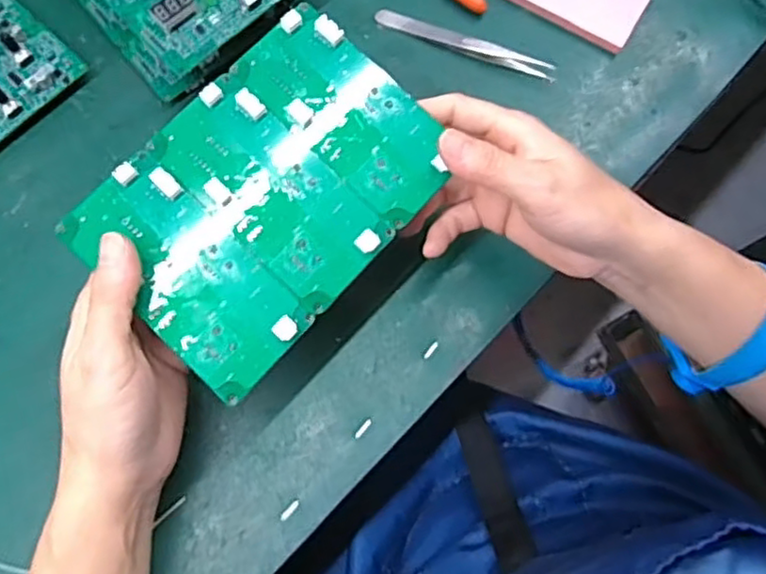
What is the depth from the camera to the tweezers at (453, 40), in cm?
41.4
